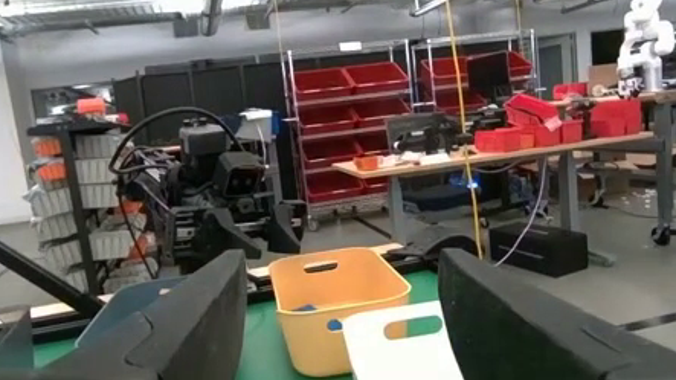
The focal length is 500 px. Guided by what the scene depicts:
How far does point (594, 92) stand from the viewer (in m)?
3.469

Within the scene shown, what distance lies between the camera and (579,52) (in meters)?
5.352

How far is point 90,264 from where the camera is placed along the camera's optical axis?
8.251 ft

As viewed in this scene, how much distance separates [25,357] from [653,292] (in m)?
2.739

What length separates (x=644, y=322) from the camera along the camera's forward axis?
220.2 centimetres

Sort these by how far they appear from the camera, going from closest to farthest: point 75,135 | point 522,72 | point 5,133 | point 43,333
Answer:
1. point 43,333
2. point 75,135
3. point 522,72
4. point 5,133

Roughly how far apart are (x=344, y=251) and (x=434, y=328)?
0.687 ft

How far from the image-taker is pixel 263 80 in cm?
423.9

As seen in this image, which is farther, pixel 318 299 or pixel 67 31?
pixel 67 31

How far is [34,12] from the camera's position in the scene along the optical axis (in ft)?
14.000

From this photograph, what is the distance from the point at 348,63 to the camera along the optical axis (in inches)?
177.08

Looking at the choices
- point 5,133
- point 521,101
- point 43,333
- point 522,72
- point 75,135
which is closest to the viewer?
point 43,333

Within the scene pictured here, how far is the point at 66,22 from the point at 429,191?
12.751ft

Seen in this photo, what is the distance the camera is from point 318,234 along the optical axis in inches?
160.44

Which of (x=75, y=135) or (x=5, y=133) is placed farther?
(x=5, y=133)

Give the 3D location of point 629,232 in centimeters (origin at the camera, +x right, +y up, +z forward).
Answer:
(191.2, -28.1, 343.2)

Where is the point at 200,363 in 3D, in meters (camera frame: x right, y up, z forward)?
(-0.020, -0.025, 0.070)

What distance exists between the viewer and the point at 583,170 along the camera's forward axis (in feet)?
12.834

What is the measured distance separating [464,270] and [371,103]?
4.269 m

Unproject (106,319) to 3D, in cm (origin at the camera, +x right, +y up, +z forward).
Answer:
(-28.5, -15.9, 58.2)

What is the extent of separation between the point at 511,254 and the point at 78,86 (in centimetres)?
424.5

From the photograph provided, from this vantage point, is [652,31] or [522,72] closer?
[652,31]

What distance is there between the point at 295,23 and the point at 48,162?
10.518 ft
